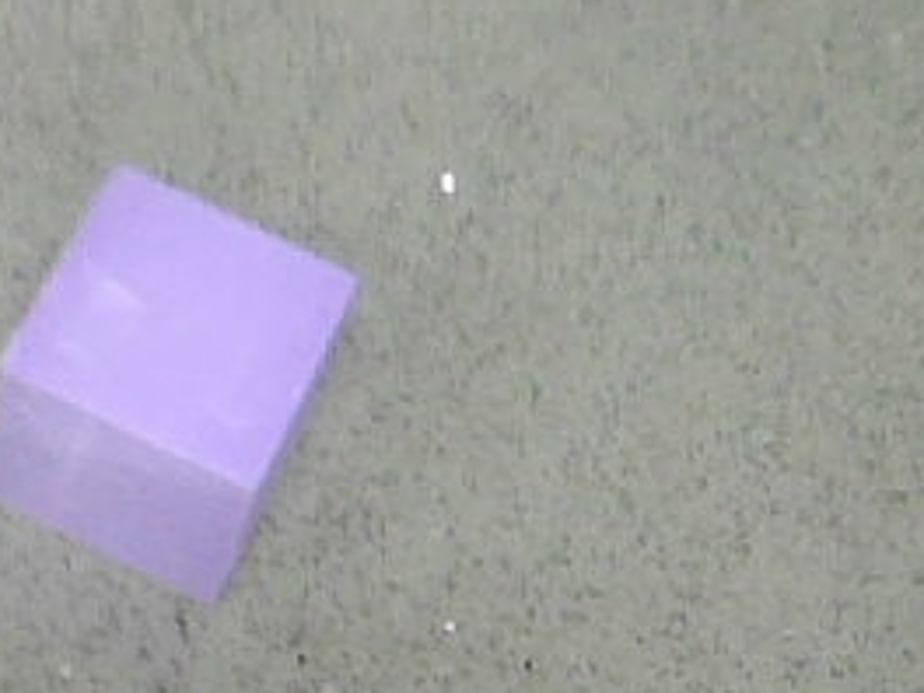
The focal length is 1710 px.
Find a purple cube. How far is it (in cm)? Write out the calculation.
Location: (166, 358)
Opposite edges: (81, 537), (238, 217)
Apparent size = √((238 − 81)² + (537 − 217)²) = 356 px
True size ≈ 8.0 cm
Depth = focal length × true size ÷ apparent size = 1710 × 8.0 ÷ 356 = 38.4 cm
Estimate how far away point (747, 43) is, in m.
0.503
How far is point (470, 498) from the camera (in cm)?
42.5
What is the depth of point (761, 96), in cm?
49.6
